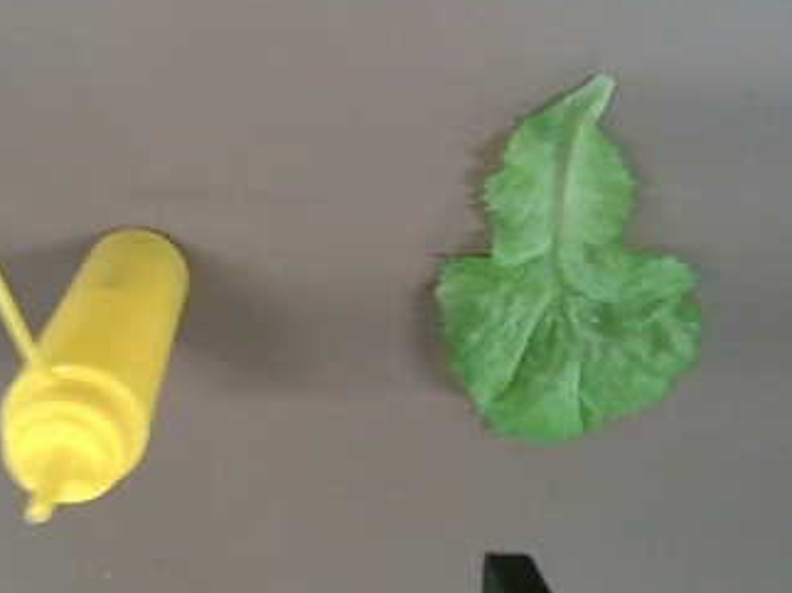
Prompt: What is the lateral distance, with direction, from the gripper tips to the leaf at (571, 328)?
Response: 14.9 cm to the right

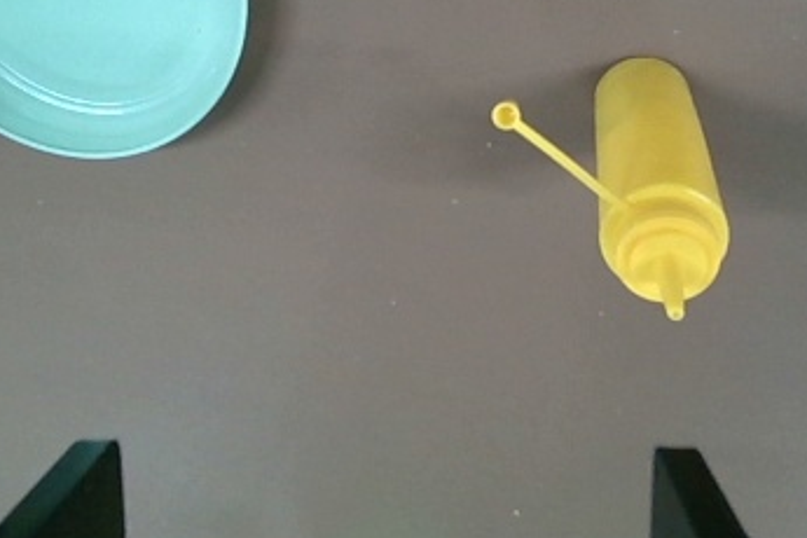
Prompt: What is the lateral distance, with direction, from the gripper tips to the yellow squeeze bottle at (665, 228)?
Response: 8.8 cm to the right

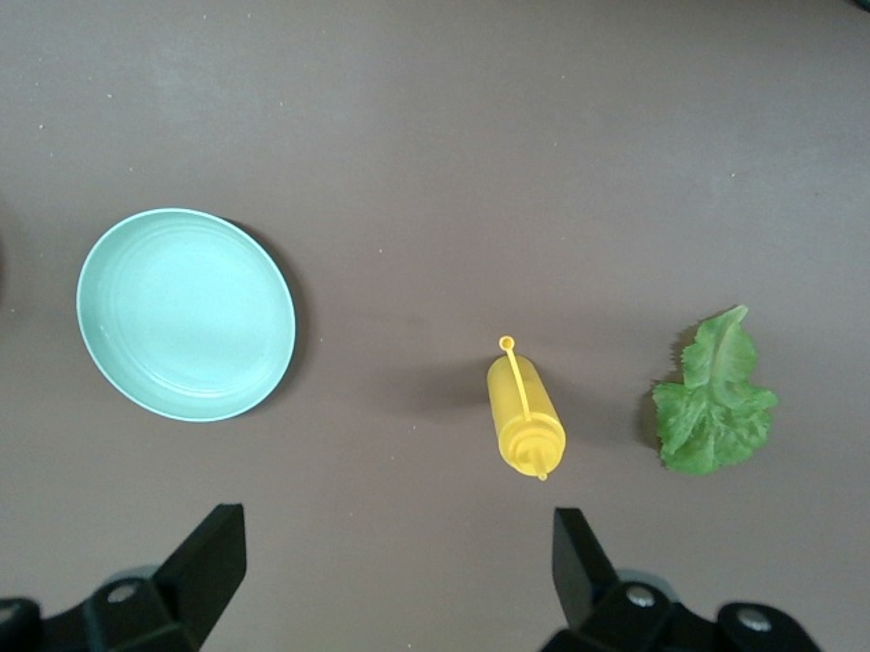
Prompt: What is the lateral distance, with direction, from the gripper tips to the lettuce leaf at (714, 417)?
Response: 28.1 cm to the right

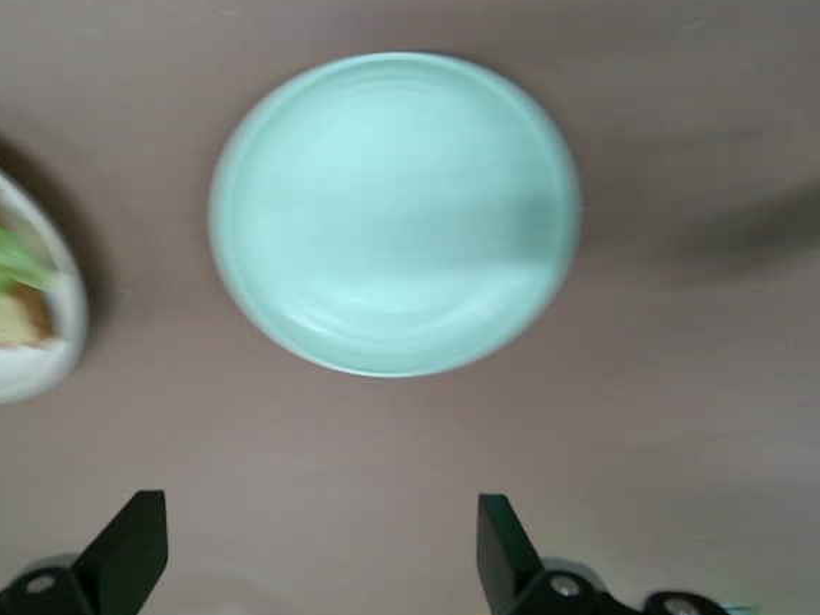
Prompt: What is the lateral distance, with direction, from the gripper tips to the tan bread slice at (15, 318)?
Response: 21.0 cm to the left

